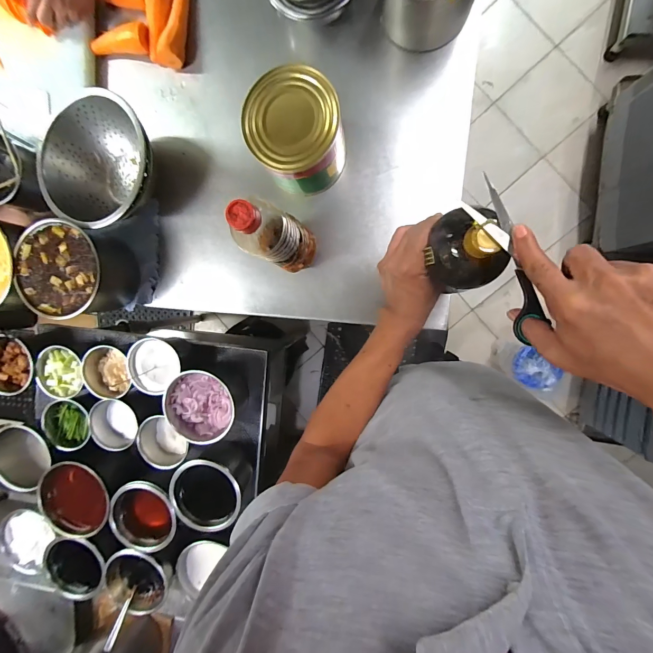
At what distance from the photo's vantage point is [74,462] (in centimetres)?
74.9

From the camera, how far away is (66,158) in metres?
0.61

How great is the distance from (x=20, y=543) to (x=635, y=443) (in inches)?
69.25

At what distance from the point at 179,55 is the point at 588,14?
159.4 cm

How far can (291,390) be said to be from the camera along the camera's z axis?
4.763 feet

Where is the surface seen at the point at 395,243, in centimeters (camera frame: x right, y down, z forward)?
(9.2, -11.0, 42.3)

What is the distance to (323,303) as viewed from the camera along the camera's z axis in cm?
62.8

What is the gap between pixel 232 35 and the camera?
0.61m

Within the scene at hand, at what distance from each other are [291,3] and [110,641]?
4.269ft

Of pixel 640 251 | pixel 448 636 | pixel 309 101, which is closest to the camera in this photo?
pixel 448 636

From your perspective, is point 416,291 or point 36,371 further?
point 36,371

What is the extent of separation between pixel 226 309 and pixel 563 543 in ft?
2.05

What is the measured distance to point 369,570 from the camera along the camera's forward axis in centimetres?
20.7

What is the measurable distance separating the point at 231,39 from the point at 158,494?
98.7cm

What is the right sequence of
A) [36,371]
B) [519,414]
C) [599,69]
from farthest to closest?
[599,69]
[36,371]
[519,414]

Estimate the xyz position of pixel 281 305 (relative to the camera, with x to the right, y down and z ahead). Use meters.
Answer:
(-0.093, -0.044, 0.655)

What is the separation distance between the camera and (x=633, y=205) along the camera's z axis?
3.374 feet

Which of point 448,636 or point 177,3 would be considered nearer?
point 448,636

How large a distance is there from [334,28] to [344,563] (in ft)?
2.70

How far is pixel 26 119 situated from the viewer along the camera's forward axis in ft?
2.13

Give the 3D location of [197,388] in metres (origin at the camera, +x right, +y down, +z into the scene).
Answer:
(-0.288, 0.137, 0.708)

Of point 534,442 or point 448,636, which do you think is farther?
point 534,442

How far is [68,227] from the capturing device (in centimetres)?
56.1
